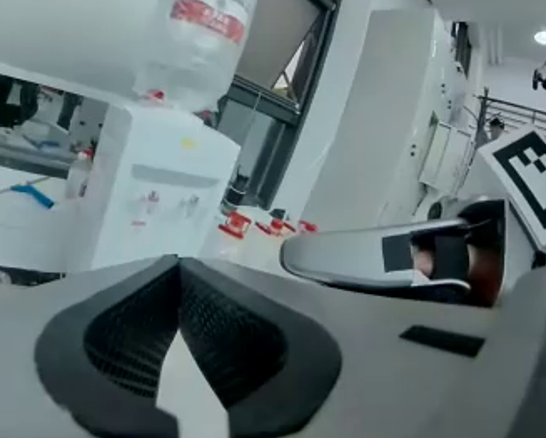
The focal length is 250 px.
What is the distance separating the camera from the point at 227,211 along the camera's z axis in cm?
141.0

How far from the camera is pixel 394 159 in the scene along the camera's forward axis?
1339 mm

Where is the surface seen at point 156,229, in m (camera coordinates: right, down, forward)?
(-0.294, 0.041, 0.621)

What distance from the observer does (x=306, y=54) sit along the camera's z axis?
1.55m

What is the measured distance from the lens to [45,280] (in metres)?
0.77

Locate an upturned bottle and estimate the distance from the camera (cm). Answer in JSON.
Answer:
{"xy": [207, 17], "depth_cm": 42.4}

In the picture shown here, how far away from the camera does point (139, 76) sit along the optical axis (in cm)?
45.5

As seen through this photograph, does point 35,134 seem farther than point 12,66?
Yes

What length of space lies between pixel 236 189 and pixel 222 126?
42.7 centimetres

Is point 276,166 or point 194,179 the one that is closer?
point 194,179

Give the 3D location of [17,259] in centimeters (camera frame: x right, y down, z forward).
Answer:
(-88.5, 23.7, 64.7)

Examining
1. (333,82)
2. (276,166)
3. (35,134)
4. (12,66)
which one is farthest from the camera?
(276,166)

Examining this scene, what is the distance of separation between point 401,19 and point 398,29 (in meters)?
0.07

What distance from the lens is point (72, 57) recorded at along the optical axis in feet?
2.17

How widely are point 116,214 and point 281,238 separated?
0.91 m

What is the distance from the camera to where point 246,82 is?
1.25 m

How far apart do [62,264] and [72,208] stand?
0.843ft

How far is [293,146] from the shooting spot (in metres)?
1.72
